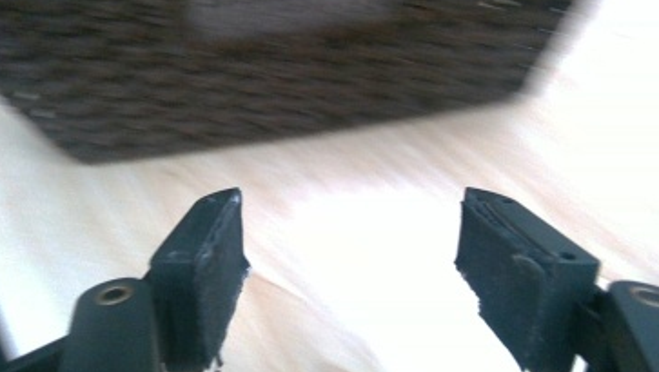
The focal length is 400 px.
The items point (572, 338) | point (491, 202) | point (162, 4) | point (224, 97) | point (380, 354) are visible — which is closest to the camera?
point (572, 338)

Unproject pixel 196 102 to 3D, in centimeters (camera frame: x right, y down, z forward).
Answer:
(-6.3, -4.0, 18.7)

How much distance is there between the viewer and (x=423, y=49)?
7.19 inches

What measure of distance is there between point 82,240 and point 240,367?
10.2 cm

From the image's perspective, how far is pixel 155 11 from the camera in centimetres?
14.7

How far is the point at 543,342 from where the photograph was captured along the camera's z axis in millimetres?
72

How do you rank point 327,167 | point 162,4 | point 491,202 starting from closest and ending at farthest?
point 491,202
point 162,4
point 327,167

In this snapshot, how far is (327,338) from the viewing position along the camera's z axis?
0.554ft

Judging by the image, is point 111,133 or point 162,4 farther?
point 111,133

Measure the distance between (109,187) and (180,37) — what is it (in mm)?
95

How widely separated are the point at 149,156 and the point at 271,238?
8.4cm

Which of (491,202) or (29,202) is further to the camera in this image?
(29,202)

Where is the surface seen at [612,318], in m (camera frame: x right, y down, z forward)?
(0.044, 0.021, 0.062)

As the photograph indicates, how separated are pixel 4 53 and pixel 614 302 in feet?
0.689

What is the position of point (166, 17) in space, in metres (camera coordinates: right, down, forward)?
(-0.063, -0.065, 0.149)

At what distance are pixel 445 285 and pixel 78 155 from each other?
19.9cm

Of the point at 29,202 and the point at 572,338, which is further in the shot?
the point at 29,202

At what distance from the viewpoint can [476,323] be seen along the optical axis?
17.2 centimetres

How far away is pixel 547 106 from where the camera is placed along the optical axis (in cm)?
22.5

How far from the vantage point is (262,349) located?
167mm

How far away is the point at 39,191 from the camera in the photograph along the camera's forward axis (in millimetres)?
203

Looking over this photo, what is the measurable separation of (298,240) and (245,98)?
7.3 cm

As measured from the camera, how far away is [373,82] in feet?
0.638
